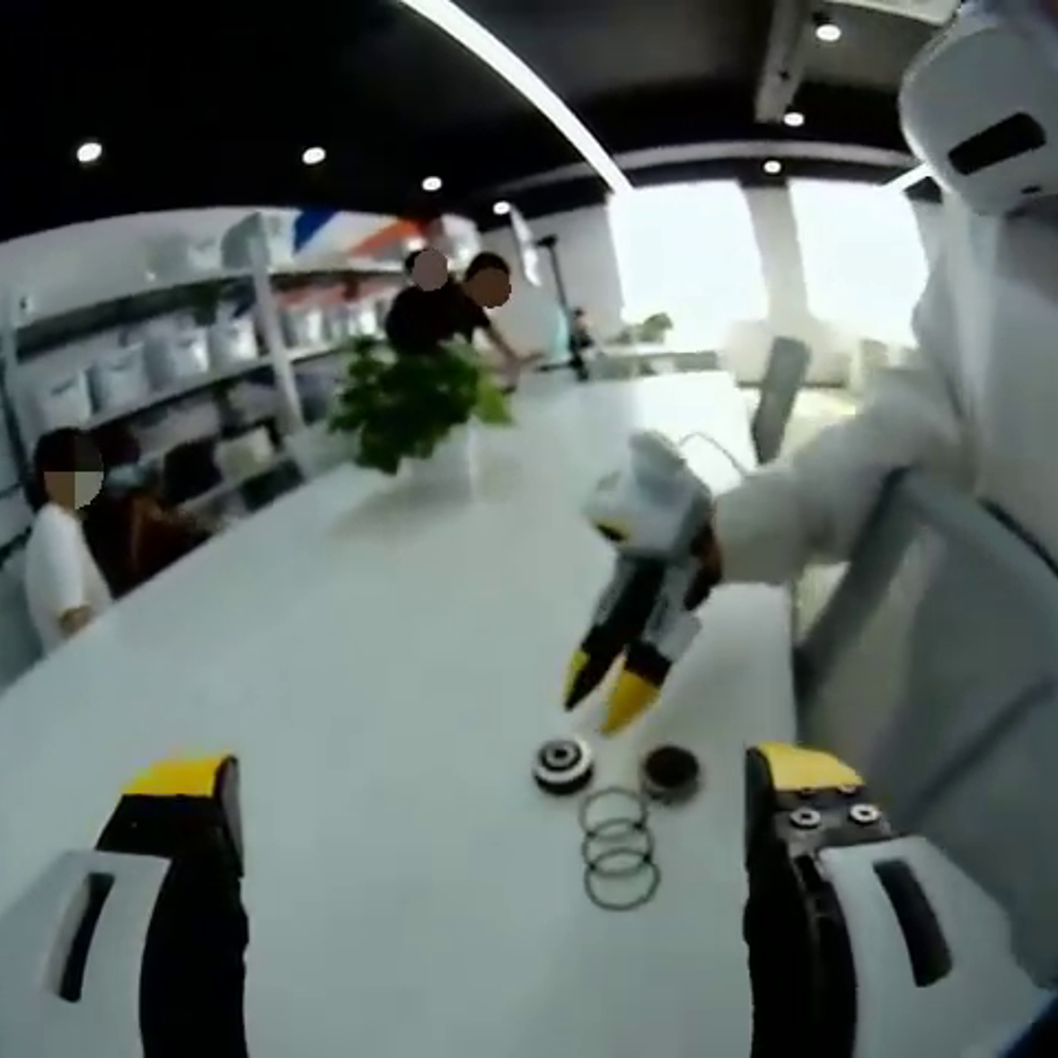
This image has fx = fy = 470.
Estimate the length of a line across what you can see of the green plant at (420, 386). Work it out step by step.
Real size ≈ 31.2 cm
Endpoints: (330, 426), (478, 361)
Size in pixels = sqrt((478 - 330)^2 + (426 - 361)^2) = 162 px
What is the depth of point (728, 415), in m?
1.059
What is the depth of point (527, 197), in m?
4.374
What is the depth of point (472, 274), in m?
1.846
